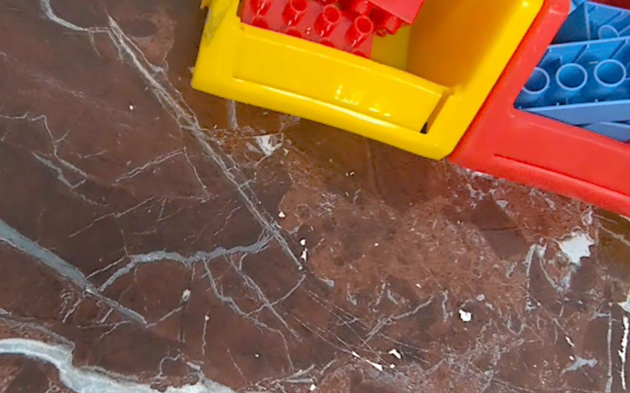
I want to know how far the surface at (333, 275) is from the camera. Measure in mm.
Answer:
261mm
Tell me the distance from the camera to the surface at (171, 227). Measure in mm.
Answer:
234mm
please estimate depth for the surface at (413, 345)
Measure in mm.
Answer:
268mm
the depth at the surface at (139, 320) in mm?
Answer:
217mm
